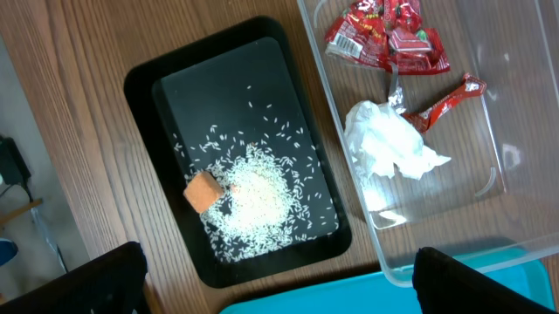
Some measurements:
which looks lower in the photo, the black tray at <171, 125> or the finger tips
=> The finger tips
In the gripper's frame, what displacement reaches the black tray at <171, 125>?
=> Left by 0.133 m, down by 0.044 m, forward by 0.257 m
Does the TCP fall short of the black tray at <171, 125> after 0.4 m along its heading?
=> Nope
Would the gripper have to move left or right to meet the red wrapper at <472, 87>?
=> Right
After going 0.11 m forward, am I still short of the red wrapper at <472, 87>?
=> Yep
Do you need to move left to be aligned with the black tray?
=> Yep
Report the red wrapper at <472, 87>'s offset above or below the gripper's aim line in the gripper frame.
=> Up by 0.008 m
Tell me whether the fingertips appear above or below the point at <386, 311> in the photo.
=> Above
